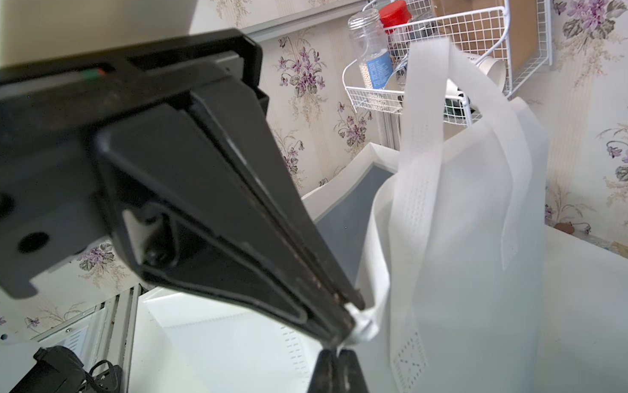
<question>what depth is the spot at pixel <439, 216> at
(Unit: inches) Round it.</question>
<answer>5</answer>
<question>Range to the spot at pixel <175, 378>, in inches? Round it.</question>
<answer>18</answer>
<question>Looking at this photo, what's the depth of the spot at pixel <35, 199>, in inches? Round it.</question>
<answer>3</answer>
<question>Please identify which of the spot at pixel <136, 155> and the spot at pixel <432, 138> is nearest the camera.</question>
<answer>spot at pixel <136, 155></answer>
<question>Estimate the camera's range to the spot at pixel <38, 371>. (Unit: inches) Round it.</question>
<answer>13</answer>
